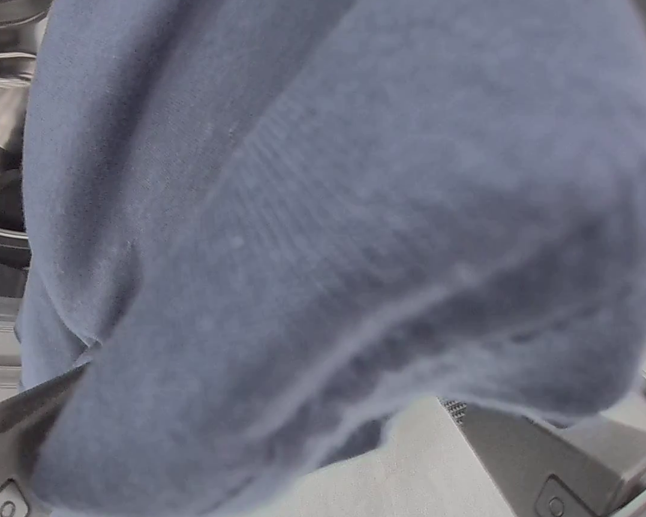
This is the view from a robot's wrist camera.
Work out how far point (8, 320) is from the camera's viewpoint. In cm, please. Just the number.
14.2
Would point (18, 242) be more than 12 cm from the camera in this shot? Reply YES or NO.
YES
Let me know whether point (18, 289) is farther from the camera than 10 cm. Reply YES or NO.
YES
